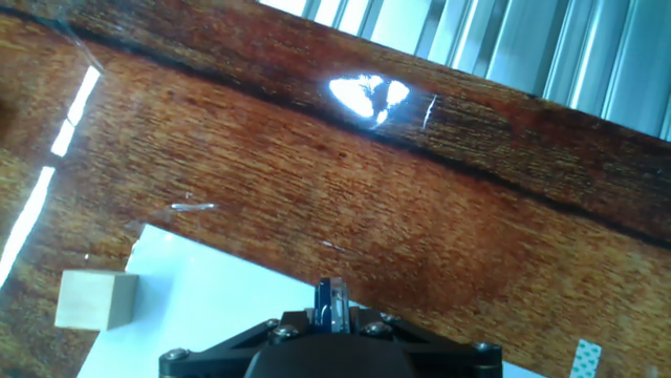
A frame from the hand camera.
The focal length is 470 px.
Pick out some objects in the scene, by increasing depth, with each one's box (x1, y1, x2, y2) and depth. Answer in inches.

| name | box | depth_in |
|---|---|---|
| beige cube block | [55, 270, 137, 331] | 10.1 |
| white paper sheet | [79, 226, 313, 378] | 11.3 |

